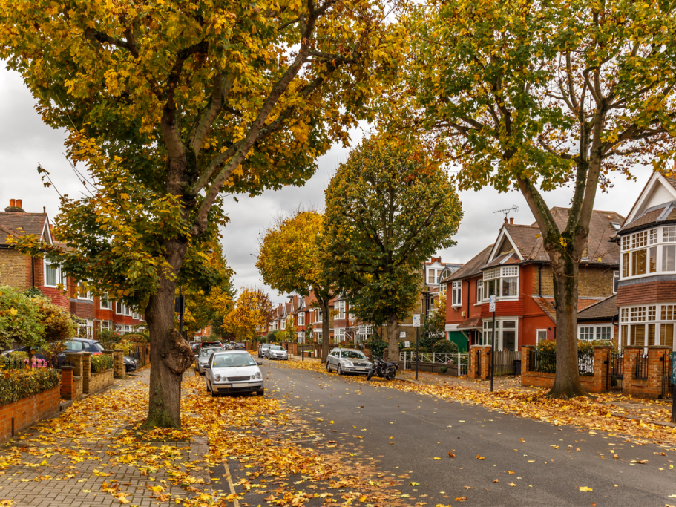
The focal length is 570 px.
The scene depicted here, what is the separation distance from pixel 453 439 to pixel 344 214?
20106 mm

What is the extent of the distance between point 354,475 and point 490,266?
29712mm

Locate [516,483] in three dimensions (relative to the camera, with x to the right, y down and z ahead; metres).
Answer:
(2.35, 3.04, 7.53)

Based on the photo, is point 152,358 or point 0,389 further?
point 152,358

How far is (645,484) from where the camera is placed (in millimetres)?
7566

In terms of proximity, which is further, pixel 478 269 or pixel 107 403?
pixel 478 269

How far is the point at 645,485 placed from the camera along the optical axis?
7.49 m

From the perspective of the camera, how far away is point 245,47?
993cm

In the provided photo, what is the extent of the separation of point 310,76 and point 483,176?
8.12 metres

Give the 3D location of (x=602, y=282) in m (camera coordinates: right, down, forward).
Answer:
(16.01, 1.75, 34.54)

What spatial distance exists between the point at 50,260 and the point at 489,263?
30723 millimetres

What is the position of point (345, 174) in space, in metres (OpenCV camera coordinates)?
(0.40, -4.29, 30.93)

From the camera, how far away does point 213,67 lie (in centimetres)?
1082

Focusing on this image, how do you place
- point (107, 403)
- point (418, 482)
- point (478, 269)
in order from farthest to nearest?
point (478, 269), point (107, 403), point (418, 482)

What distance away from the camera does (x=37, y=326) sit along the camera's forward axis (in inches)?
425

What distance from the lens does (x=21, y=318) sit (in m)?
10.4

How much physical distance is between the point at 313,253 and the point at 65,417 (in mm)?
30350

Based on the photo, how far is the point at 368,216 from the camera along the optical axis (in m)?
29.7

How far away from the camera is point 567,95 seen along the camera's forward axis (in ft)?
59.1

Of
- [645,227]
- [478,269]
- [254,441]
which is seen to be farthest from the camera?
[478,269]

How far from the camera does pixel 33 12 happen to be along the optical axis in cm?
963

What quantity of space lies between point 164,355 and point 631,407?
12669mm

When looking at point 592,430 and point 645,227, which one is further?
point 645,227
